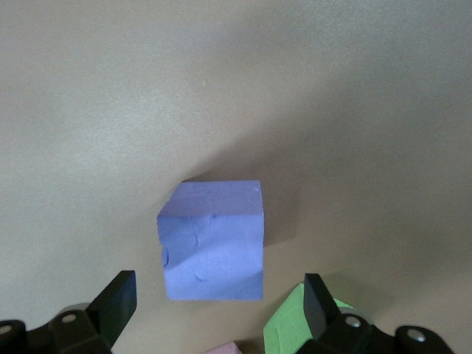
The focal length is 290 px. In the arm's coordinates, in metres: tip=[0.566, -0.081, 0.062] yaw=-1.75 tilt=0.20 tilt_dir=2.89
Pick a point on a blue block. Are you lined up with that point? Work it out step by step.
Blue block: pixel (210, 223)
Where the gripper would land: (221, 279)
Offset right in the image: about -0.005 m
Offset up in the image: about 0.038 m
Image right, in the arm's axes = (cos(yaw), sin(yaw)) = (cos(-1.75), sin(-1.75)) = (-0.178, -0.984)
Image up, in the arm's axes = (-sin(yaw), cos(yaw)) = (0.984, -0.178)
Move = offset right * image right + offset up * image up = -0.005 * (-0.178, -0.984) + 0.038 * (0.984, -0.178) = (0.038, -0.002) m
New position = tip + move = (0.566, -0.081) + (0.038, -0.002) = (0.604, -0.083) m
Length of the move = sqrt(0.038^2 + (-0.002)^2) = 0.038 m
Lined up (within 0.02 m)? 0.038 >= 0.02, so no
